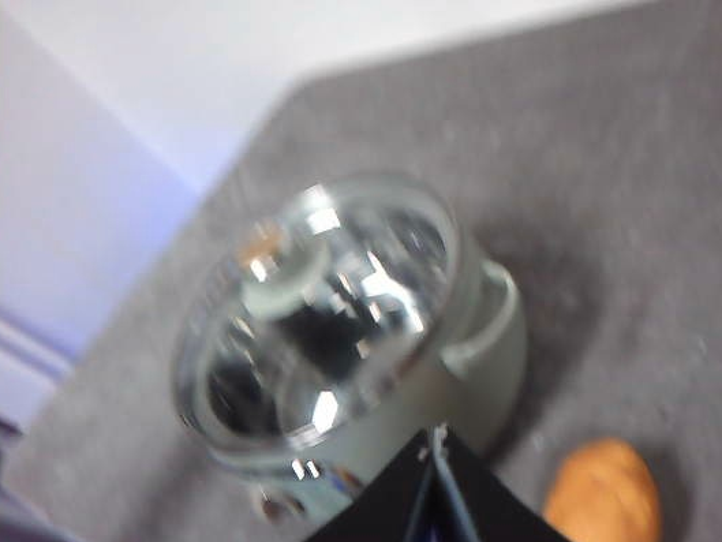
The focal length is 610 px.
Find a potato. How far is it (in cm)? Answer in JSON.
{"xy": [605, 504], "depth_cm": 34.2}
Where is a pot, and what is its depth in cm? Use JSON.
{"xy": [486, 343], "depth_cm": 36.0}
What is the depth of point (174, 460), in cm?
62.9
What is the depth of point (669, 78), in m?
0.597
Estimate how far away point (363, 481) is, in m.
0.394
